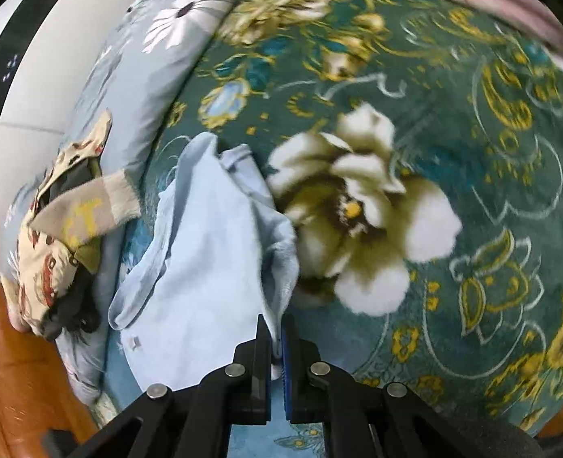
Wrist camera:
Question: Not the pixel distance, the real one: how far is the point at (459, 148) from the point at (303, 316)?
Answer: About 6.9 inches, straight-line.

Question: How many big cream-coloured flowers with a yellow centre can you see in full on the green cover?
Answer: There is one big cream-coloured flower in full view.

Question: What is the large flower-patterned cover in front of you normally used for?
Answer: Covering a bed

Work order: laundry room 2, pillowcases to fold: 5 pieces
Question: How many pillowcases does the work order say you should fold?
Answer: The work order says to fold 5 pieces.

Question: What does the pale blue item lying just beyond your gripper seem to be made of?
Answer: Soft fabric

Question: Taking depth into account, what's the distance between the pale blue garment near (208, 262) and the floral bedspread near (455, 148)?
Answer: They're about 9.1 inches apart.

